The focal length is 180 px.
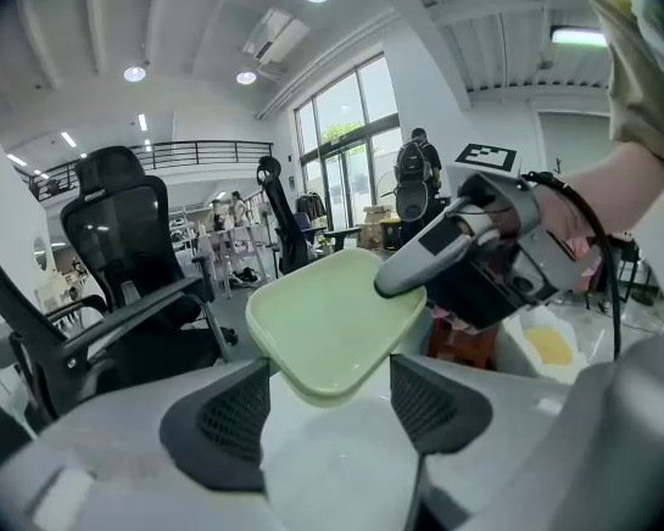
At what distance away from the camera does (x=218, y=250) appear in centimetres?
175.1

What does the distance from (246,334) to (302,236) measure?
785 mm

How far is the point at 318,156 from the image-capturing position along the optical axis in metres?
4.605

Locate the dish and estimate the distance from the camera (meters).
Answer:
[333,325], 0.128 meters

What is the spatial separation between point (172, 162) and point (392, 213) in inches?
225.80

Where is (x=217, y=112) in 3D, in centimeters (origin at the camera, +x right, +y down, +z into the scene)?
(-333.4, -453.7, 389.9)

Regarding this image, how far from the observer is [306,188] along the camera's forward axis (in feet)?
17.465

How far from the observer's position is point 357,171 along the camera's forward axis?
157.74 inches

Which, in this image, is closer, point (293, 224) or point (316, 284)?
point (316, 284)

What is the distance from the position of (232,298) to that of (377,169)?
12.101 ft

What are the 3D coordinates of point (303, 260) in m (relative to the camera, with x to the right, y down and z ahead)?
(-0.163, -0.032, 1.058)

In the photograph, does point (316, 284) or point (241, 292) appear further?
point (241, 292)

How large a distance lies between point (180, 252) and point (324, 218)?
175.12 inches

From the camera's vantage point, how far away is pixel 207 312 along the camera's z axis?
0.399 m

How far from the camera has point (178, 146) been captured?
11.651 ft

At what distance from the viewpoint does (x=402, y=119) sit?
2.687 metres

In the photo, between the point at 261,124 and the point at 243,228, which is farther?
the point at 261,124

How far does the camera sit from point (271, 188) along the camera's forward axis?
97.1 centimetres
